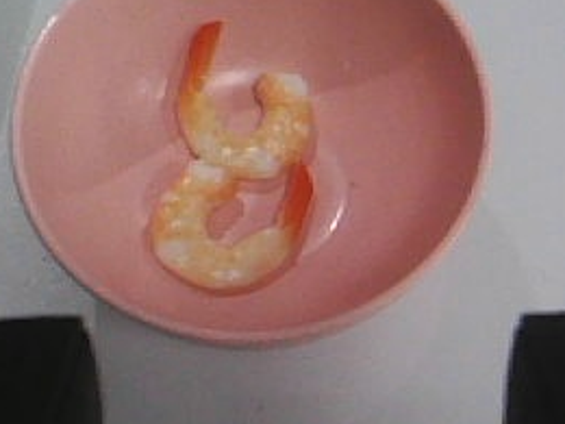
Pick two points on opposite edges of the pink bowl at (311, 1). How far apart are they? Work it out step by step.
True size: about 13.3 cm
Edges: (14, 132), (487, 132)
Size in pixels = 487 - 14 = 473 px
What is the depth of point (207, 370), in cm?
32.9
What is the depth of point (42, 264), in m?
0.346
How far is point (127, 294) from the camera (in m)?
0.299
